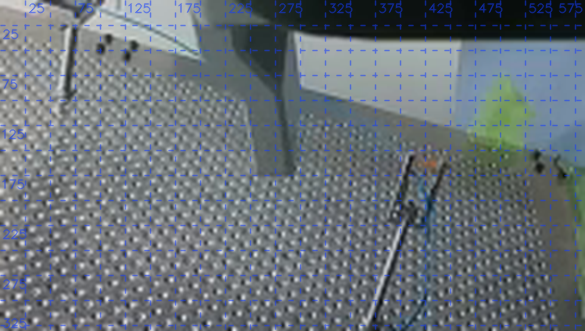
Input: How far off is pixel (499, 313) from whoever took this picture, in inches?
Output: 33.1
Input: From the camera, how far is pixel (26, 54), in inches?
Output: 41.0
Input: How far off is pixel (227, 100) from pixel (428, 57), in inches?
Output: 22.1
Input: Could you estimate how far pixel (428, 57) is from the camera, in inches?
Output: 60.1
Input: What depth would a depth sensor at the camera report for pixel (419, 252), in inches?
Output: 35.3
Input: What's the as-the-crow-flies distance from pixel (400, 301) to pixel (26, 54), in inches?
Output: 19.6
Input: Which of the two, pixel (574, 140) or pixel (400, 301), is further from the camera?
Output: pixel (574, 140)
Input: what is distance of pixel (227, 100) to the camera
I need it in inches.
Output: 41.8
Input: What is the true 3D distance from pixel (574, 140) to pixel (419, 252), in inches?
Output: 19.3
